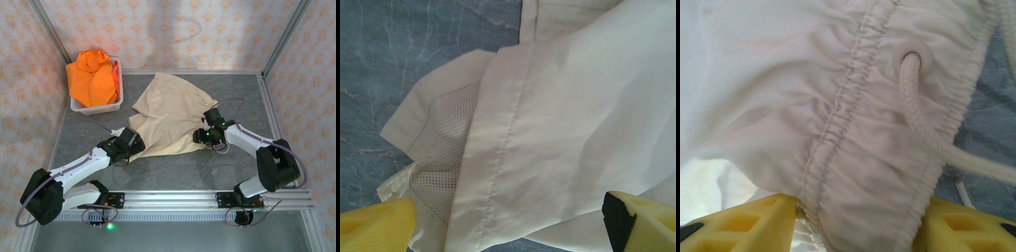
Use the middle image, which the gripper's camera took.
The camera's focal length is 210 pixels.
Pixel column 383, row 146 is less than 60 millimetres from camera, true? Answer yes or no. No.
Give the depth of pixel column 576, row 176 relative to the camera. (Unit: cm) 13.1
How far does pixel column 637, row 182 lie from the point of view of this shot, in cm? 13.4
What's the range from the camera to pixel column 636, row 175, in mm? 134
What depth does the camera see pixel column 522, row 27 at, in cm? 14.4
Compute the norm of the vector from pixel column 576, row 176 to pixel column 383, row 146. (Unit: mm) 120
